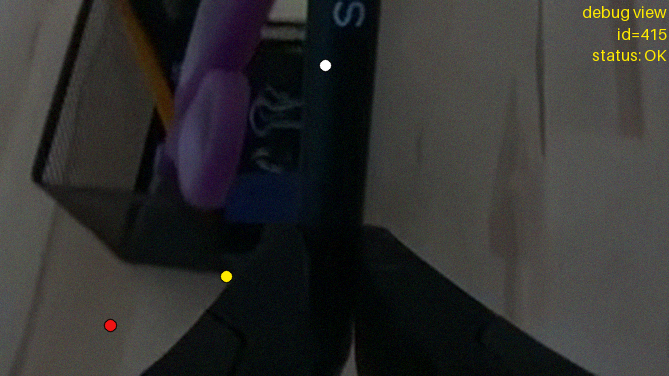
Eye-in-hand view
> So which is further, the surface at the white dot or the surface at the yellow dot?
The surface at the yellow dot
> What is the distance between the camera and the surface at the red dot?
29.8 cm
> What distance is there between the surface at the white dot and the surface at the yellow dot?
22.3 cm
